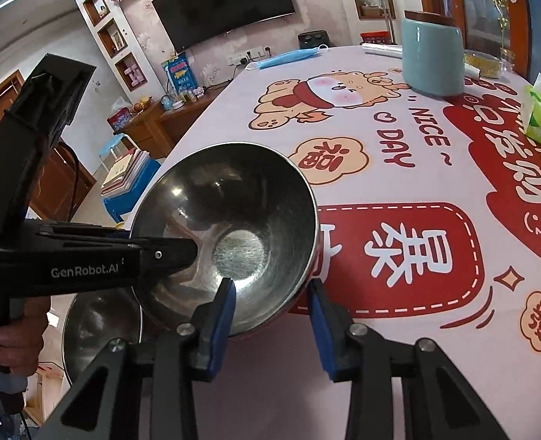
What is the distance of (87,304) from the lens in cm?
14.6

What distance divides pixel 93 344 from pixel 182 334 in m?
0.143

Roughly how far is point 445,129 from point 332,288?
0.799ft

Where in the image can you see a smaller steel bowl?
(101, 323)

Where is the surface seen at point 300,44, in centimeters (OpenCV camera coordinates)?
(21.4, -124.2, 133.4)

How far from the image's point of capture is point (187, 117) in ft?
6.072

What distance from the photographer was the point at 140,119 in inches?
69.29

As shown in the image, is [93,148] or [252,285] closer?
[252,285]

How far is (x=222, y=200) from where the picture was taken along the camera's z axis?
0.562ft

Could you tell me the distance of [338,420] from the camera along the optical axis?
99 mm

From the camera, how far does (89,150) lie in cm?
248.2

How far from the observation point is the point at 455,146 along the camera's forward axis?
0.197 m

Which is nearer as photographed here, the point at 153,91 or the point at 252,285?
the point at 252,285

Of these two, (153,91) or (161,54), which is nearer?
(161,54)

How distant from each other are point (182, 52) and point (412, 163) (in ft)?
7.422

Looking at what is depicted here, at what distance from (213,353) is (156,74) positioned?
8.448 feet

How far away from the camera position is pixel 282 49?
155.5cm

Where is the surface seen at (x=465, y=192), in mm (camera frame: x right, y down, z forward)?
(179, -26, 162)
